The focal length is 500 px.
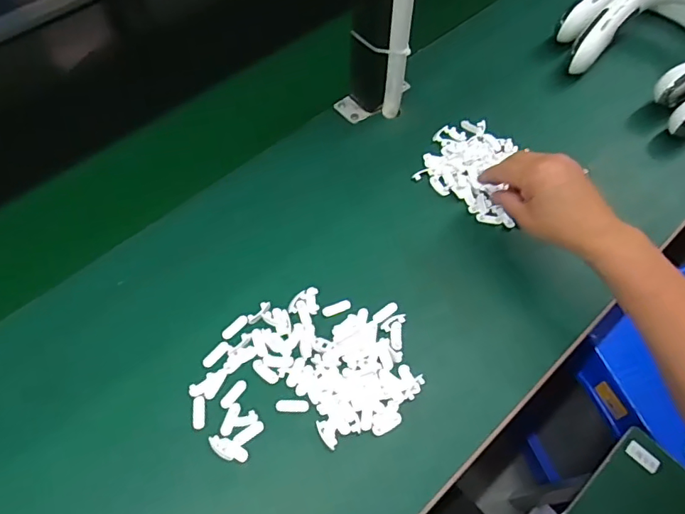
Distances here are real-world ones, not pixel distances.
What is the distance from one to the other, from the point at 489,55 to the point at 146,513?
66.1cm

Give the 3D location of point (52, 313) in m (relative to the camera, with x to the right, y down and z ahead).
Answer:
(-0.283, 0.055, 0.490)

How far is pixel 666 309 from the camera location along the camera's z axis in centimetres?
39.1

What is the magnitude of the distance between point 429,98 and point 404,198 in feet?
0.561

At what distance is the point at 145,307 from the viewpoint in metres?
0.493

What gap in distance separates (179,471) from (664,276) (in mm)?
431

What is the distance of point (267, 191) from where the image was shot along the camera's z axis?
56.0cm

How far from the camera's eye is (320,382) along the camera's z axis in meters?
0.455

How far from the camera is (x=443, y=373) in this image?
1.523 ft

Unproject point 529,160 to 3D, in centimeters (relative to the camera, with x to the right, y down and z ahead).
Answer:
(17.1, -8.8, 46.1)

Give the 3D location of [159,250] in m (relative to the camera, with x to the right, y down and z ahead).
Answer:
(-0.192, -0.007, 0.525)

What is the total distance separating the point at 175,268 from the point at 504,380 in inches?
13.40

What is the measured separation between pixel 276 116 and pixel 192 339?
36.1 centimetres

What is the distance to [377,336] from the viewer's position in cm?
48.1

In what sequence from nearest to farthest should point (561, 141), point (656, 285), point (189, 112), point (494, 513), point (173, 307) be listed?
point (656, 285)
point (173, 307)
point (561, 141)
point (189, 112)
point (494, 513)

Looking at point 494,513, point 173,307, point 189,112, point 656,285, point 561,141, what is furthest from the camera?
point 494,513

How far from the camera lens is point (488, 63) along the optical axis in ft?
2.207

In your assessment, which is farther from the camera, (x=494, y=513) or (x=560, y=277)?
(x=494, y=513)

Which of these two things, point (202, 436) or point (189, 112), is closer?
point (202, 436)

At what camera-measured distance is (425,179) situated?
57.6cm

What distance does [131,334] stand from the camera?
1.571 ft

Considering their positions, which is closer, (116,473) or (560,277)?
(116,473)

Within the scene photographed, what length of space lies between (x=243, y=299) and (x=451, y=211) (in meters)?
0.246
